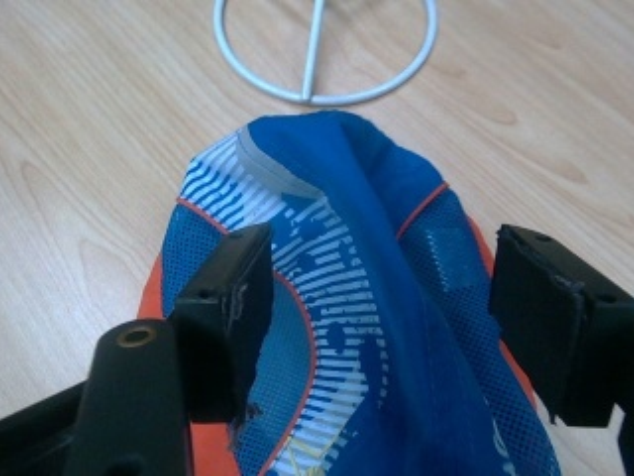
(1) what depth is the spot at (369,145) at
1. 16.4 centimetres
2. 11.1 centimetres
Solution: 1
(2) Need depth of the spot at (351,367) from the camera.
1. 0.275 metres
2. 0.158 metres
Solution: 2
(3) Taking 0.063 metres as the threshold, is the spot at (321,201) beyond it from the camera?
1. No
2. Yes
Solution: 2
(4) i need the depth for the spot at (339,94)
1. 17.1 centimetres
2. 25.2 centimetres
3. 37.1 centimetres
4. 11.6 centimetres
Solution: 2
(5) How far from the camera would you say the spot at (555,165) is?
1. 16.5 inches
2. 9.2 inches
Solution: 2
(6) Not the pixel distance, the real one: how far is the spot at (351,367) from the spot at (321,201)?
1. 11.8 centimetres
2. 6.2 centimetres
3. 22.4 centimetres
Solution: 2
